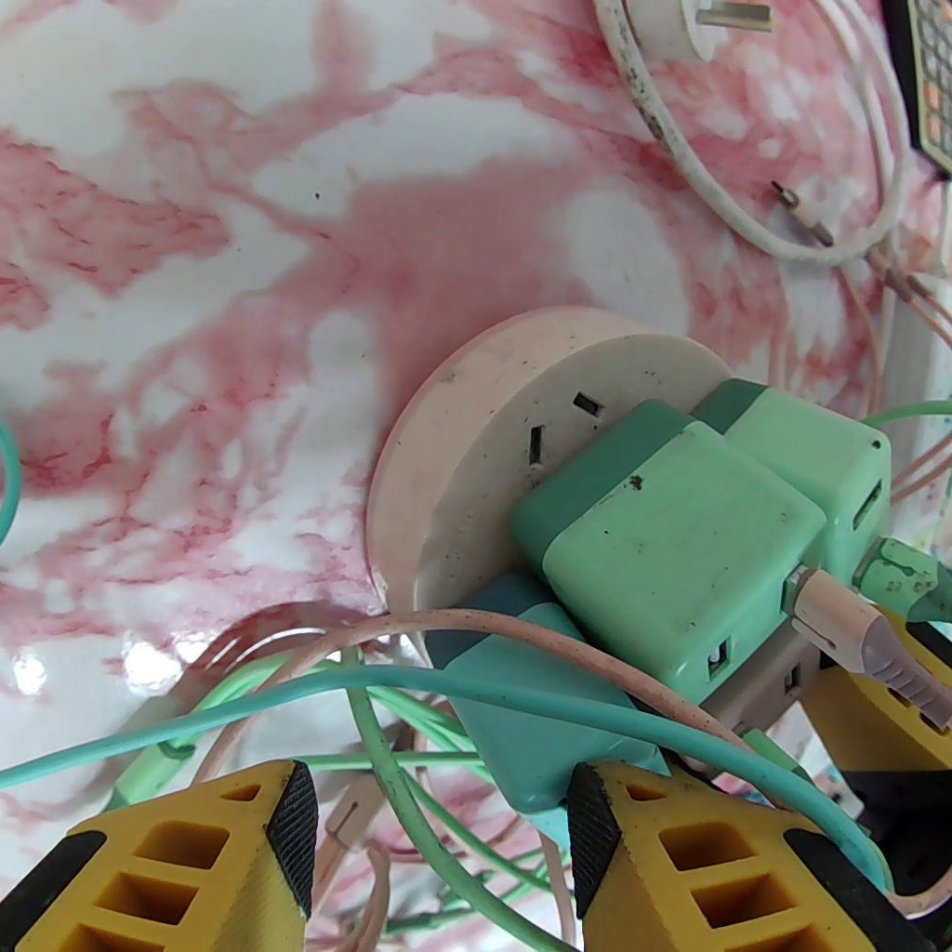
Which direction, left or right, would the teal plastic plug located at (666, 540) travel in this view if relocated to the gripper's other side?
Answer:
left
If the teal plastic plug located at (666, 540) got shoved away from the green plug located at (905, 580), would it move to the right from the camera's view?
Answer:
no
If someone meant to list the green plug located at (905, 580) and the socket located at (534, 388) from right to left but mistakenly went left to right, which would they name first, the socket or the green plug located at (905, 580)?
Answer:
the socket
